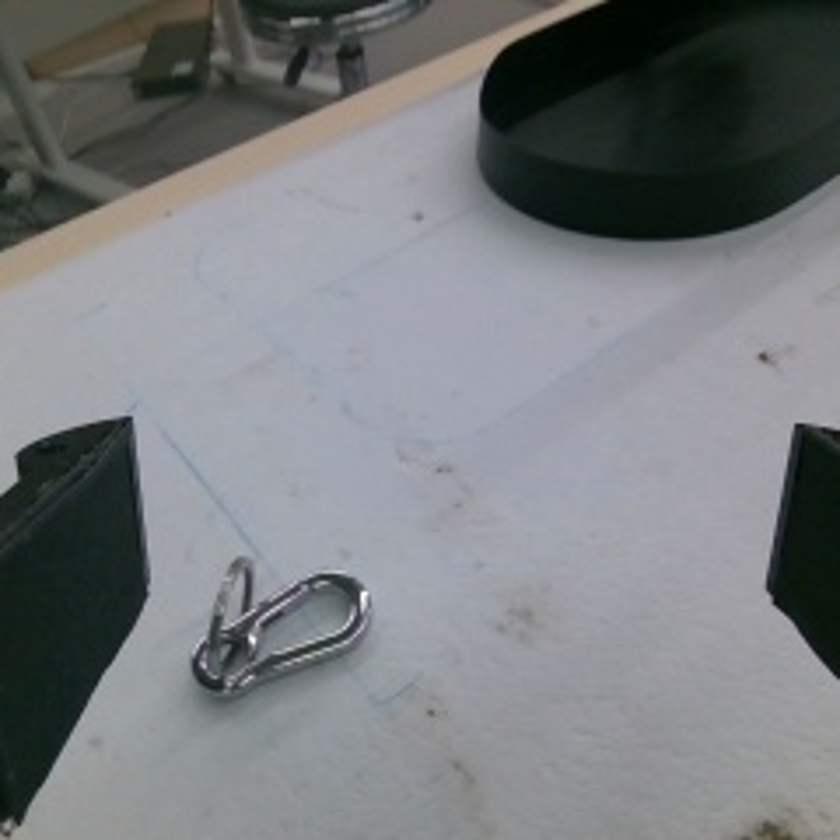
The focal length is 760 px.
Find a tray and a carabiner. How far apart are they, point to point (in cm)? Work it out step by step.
Tray: at (677, 113), depth: about 36.6 cm
Carabiner: at (229, 670), depth: about 19.2 cm
Difference across the image: about 27.9 cm
Depth difference = 36.6 - 19.2 = 17.4 cm
Total distance = sqrt(difference across the image^2 + depth difference^2) = sqrt(27.9^2 + 17.4^2) = 32.9 cm
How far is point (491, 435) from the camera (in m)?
0.241
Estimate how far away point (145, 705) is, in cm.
19.3
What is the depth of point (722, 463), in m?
0.222
